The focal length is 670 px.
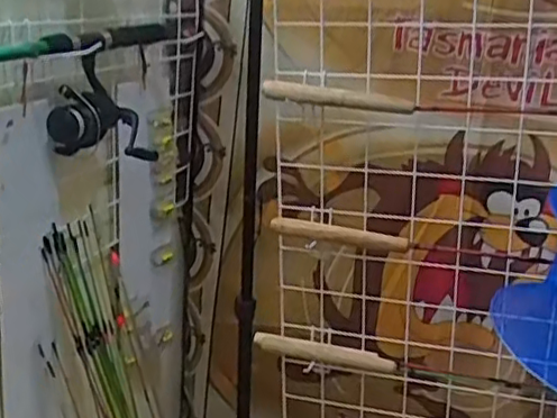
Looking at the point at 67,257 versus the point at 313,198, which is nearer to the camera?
the point at 67,257

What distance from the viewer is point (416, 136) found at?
84.3 cm

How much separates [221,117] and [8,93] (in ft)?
1.292

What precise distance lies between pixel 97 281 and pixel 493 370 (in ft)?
1.702

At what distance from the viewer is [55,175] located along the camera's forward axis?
75.6cm

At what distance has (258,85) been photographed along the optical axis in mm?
829

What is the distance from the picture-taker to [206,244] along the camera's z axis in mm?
1063

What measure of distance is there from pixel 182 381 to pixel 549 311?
2.100 ft

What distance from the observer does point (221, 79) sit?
3.427 ft

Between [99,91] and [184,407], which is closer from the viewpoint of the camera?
[99,91]

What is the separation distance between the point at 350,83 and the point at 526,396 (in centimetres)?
45.4

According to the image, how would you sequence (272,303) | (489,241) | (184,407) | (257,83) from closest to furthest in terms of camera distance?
1. (257,83)
2. (489,241)
3. (272,303)
4. (184,407)

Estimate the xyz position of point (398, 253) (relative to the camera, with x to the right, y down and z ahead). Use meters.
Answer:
(0.148, 0.055, 0.832)

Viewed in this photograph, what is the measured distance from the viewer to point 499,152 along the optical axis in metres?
0.872

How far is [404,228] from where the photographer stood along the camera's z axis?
0.863 metres

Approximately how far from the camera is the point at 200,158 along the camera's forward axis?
1.065 meters

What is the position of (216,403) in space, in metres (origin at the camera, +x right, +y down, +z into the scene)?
(-0.105, 0.330, 1.139)

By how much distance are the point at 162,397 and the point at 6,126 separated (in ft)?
1.823

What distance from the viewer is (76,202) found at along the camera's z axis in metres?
0.805

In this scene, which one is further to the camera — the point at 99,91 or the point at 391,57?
the point at 391,57

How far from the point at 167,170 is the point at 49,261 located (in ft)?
0.778

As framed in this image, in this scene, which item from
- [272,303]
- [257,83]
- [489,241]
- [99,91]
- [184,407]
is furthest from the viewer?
[184,407]

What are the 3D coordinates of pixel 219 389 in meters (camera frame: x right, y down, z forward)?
(-0.099, 0.304, 1.135)
